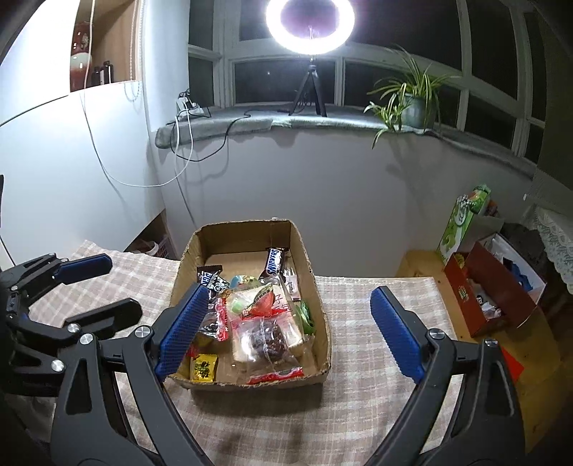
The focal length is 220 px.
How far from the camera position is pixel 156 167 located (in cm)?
67.8

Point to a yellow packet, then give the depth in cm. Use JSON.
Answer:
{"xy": [203, 367], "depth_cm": 19.4}

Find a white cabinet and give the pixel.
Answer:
(54, 161)

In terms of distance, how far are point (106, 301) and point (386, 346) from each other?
0.435 m

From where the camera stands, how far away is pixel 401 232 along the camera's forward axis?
0.701 m

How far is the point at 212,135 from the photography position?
59.9 cm

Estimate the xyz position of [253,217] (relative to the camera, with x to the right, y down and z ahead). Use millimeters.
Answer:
(-115, -32, 739)

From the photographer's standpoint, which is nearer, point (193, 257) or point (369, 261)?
point (193, 257)

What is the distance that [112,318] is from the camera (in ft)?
0.276

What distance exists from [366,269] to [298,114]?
607mm

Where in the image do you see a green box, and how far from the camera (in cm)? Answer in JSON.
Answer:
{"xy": [462, 226], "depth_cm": 55.9}

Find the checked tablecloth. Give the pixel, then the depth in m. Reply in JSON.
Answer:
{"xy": [358, 315], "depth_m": 0.272}

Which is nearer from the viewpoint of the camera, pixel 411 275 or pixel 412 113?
pixel 412 113

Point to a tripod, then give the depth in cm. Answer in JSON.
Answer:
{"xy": [317, 88], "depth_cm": 54.6}

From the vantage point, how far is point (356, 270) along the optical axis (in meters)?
0.814

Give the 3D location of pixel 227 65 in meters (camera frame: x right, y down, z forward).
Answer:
(-0.365, -0.966, 1.035)

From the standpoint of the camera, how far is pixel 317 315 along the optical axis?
0.738ft

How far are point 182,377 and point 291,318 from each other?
0.462ft

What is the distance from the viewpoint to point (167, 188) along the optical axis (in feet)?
2.376

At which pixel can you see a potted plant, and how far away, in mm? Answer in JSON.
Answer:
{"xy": [415, 100], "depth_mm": 442}

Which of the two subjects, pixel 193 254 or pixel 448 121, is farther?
pixel 448 121

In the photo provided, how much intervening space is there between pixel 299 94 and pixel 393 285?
0.570m

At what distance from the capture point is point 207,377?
0.184 metres
